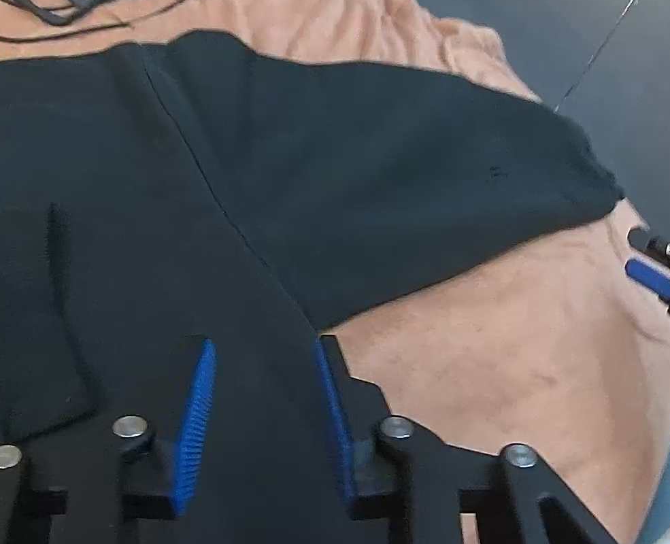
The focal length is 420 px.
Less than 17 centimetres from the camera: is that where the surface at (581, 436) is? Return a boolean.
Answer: false
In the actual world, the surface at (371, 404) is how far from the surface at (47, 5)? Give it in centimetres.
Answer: 39.9 centimetres
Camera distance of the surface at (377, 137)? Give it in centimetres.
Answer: 26.7 centimetres
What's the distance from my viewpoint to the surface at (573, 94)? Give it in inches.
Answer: 38.8 inches
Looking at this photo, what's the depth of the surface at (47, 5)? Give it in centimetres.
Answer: 24.7 centimetres
